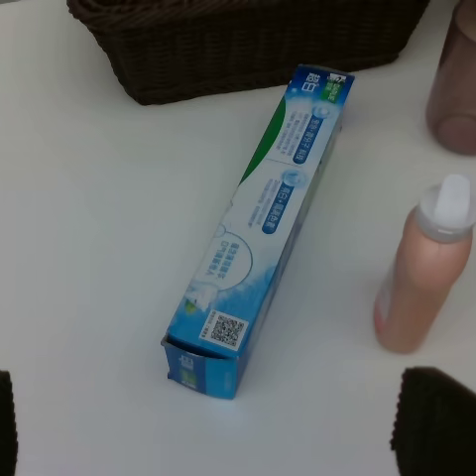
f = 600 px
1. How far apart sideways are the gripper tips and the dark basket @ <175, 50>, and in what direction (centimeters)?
Estimate: 1.3 centimeters left.
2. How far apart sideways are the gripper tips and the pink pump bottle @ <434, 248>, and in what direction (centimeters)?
Estimate: 11.5 centimeters right.
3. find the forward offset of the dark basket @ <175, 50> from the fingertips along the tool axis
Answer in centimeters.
36.6 centimeters more.
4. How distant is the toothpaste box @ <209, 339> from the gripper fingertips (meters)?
Something like 0.188 meters.
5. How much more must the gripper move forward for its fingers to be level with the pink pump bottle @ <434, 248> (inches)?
Looks like 6.5 inches.
